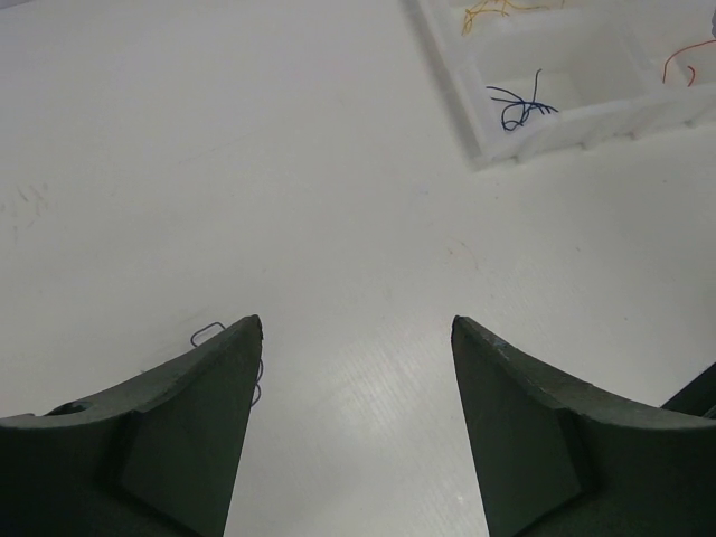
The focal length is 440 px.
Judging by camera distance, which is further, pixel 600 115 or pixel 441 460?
pixel 600 115

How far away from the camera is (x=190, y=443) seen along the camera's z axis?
0.291 ft

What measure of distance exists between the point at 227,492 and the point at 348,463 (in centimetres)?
27.6

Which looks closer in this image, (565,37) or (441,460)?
(441,460)

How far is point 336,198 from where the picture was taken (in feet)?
1.458

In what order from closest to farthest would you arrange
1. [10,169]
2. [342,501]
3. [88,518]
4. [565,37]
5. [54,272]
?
1. [88,518]
2. [342,501]
3. [54,272]
4. [10,169]
5. [565,37]

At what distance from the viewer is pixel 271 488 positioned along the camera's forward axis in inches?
14.02

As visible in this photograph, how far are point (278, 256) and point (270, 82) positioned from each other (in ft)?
0.671

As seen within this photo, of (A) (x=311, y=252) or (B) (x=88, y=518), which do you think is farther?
(A) (x=311, y=252)

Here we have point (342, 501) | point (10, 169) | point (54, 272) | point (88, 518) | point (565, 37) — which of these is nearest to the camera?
point (88, 518)

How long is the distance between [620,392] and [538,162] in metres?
0.255

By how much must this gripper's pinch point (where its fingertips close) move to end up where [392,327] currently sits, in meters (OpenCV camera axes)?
(0.031, 0.031, 0.262)

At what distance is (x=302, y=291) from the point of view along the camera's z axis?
1.346 feet

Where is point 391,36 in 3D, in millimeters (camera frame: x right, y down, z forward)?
(36, -286, 521)

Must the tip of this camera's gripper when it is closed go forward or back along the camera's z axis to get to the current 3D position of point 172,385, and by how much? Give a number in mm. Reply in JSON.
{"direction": "back", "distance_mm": 63}

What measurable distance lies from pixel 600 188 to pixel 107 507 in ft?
1.780

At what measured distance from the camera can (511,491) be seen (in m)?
0.093

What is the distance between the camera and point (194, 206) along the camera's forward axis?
423 mm

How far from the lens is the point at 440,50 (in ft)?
1.616

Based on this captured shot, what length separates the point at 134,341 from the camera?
1.239 ft

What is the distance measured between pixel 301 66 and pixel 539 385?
489 millimetres

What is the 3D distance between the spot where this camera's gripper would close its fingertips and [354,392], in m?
0.254

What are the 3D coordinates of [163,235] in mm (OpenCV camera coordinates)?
(-185, -38, 410)

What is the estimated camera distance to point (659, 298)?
1.500ft

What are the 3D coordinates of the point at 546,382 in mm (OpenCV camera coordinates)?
(38, 22, 88)

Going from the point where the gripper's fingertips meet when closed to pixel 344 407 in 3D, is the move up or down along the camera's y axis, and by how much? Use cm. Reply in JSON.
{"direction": "down", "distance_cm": 9.8}

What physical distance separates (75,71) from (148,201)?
0.175 meters
